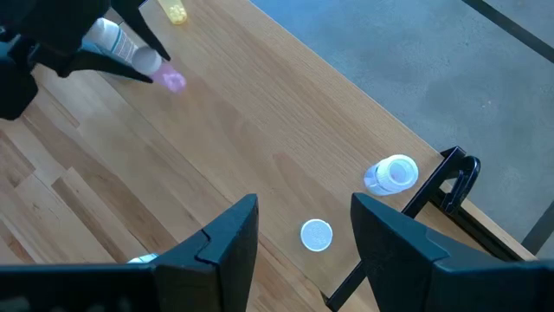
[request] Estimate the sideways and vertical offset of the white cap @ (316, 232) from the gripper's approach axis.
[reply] To center the white cap @ (316, 232) on the tool axis, the gripper moves 18 mm to the right and 87 mm down.
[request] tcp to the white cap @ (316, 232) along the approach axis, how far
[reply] Something like 104 mm.
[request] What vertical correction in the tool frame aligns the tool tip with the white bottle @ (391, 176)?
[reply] The up/down offset of the white bottle @ (391, 176) from the tool axis, in the tool frame, is 47 mm down.
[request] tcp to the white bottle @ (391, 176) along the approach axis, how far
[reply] Something like 130 mm.
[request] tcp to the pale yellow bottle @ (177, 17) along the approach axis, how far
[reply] Something like 284 mm.
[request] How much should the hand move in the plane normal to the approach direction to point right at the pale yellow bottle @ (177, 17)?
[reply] Move the gripper 138 mm to the left and 95 mm up.
